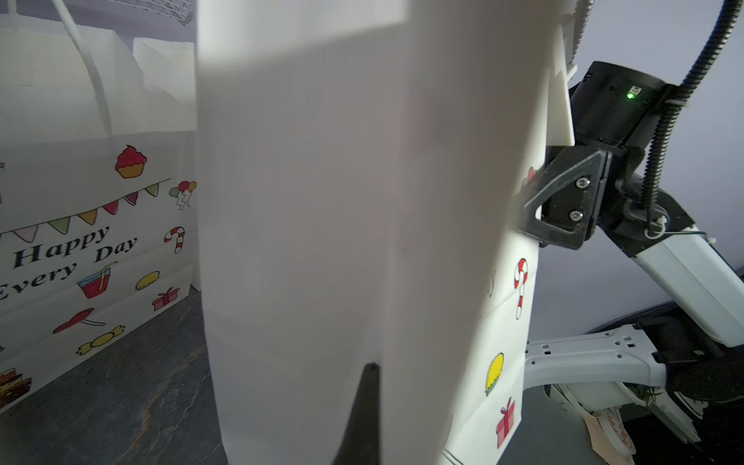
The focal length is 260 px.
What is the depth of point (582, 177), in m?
0.158
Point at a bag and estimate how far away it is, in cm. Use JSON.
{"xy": [99, 185], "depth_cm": 18.5}
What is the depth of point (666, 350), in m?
0.336
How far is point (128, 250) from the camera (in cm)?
24.1
